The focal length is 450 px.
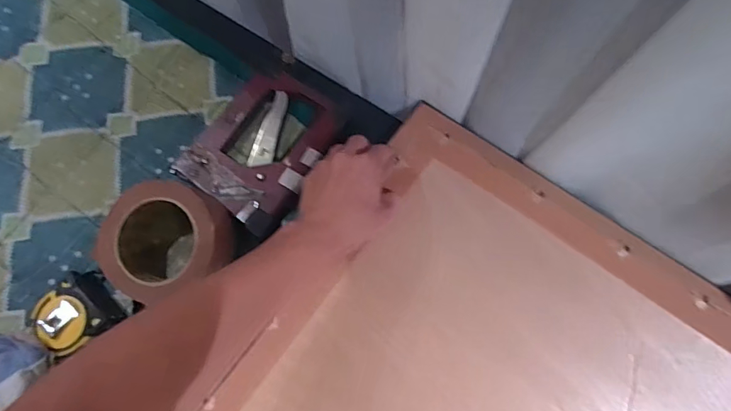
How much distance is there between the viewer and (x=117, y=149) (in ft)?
1.664

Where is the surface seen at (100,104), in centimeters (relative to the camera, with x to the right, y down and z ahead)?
(-30.6, -11.7, 52.0)

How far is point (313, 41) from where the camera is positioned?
0.477 metres

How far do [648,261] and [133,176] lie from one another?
0.539 metres

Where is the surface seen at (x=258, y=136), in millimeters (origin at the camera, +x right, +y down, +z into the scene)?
(-115, -75, 484)

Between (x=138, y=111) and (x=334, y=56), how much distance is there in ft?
0.776

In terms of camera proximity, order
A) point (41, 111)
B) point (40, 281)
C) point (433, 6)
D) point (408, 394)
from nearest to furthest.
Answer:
point (433, 6)
point (408, 394)
point (40, 281)
point (41, 111)

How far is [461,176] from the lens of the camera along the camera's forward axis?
473 millimetres

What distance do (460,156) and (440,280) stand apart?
0.440 feet

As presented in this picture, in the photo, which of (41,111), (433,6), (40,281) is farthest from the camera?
(41,111)

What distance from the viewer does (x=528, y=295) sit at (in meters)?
0.430

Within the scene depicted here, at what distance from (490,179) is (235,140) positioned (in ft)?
0.900

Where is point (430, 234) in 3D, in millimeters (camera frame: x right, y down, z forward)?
(65, 29, 452)

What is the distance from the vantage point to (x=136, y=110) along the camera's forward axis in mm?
519

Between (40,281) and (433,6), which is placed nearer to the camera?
(433,6)

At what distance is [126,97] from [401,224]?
352mm

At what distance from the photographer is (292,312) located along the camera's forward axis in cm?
43.0

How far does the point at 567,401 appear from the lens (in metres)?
0.405

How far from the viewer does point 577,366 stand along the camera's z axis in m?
0.413

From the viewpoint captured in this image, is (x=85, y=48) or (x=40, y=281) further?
(x=85, y=48)

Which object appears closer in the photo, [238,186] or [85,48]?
[238,186]

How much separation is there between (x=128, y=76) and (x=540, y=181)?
19.04 inches

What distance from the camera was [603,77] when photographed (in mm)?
316
